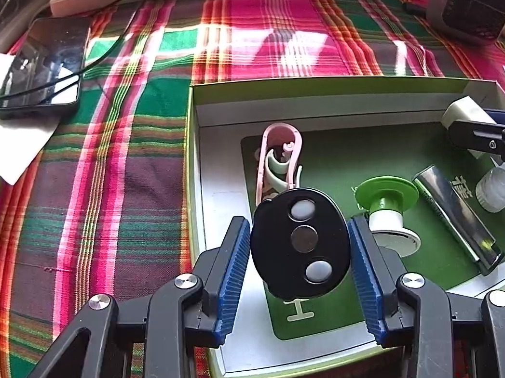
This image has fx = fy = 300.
Give your best guess for how wide the black disc at pixel <300, 242> is. Give it in centimeters.
Width-wise, the black disc at pixel <300, 242> comes in at 3.9 cm.
Report the depth value at the phone at pixel <54, 47>. Give it in centimeters.
The phone at pixel <54, 47> has a depth from the camera of 19.5 cm.
depth of the black disc at pixel <300, 242>
Give it in centimeters.
The camera is separated from the black disc at pixel <300, 242> by 11.0 cm.
